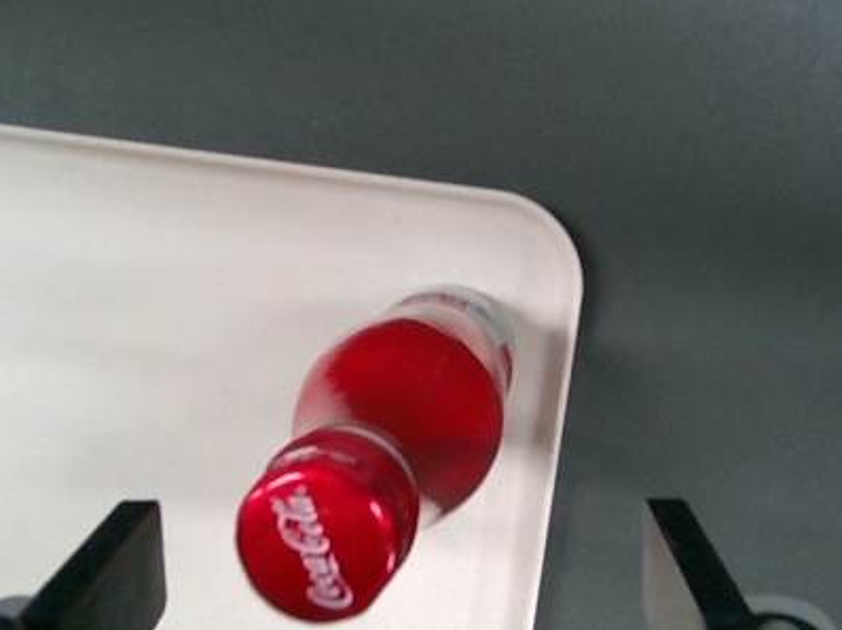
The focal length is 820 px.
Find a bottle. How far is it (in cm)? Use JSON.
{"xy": [396, 478], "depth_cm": 15.5}
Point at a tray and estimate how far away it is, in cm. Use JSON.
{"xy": [24, 330], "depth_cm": 32.7}
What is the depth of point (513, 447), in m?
0.313
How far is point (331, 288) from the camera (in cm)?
31.7
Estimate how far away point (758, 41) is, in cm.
30.5
